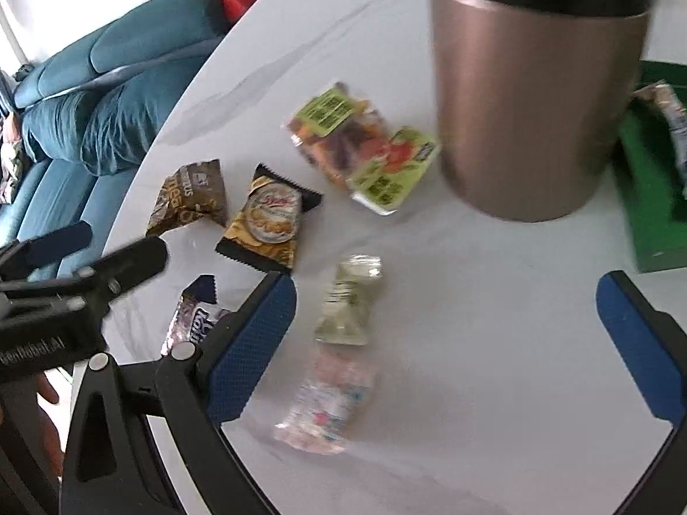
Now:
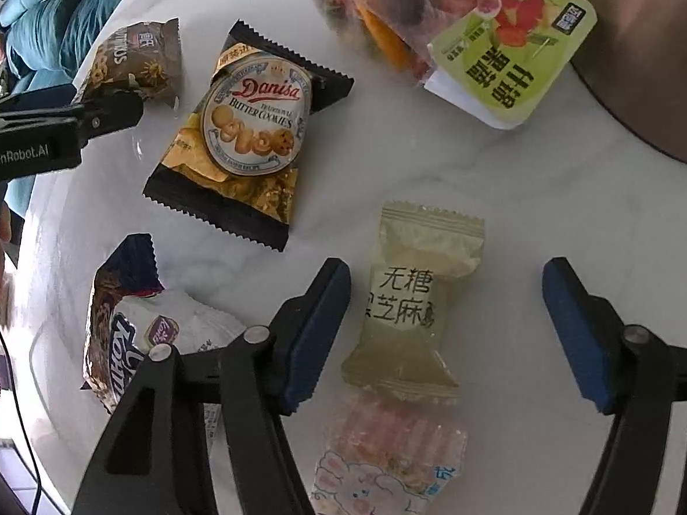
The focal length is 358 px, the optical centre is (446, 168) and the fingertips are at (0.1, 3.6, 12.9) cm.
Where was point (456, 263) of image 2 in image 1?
[366, 276]
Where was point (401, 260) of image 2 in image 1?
[343, 278]
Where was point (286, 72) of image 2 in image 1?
[287, 192]
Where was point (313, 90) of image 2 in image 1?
[302, 201]
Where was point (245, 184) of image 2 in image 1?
[270, 247]
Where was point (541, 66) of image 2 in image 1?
[406, 181]
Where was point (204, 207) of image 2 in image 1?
[249, 258]
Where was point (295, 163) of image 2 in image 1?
[294, 237]
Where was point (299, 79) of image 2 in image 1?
[294, 196]
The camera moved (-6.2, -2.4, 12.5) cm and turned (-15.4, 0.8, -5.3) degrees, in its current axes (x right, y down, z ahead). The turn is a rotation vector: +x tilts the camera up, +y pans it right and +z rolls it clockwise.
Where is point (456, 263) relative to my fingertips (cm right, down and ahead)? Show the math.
Same point in image 1: (366, 276)
Lens distortion: too large to triangulate
Estimated depth ≈ 10.9 cm
Right of the camera = (x - centre x) · depth / focal length = (456 - 446) · 10.9 / 358 = 0.3 cm
Down from the camera = (y - centre y) · depth / focal length = (263 - 168) · 10.9 / 358 = 2.9 cm
Offset = (right, down, depth) - fingertips = (0.3, 2.9, 10.9) - (0.1, 3.6, 12.9) = (0.2, -0.7, -2.0) cm
Between the fingers? maybe
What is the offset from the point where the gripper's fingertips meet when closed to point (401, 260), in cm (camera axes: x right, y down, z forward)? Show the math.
Same point in image 1: (343, 278)
Lens distortion: too large to triangulate
Estimated depth ≈ 11.1 cm
Right of the camera = (x - centre x) · depth / focal length = (401 - 446) · 11.1 / 358 = -1.4 cm
Down from the camera = (y - centre y) · depth / focal length = (260 - 168) · 11.1 / 358 = 2.9 cm
Offset = (right, down, depth) - fingertips = (-1.4, 2.9, 11.1) - (0.1, 3.6, 12.9) = (-1.5, -0.7, -1.8) cm
Between the fingers? maybe
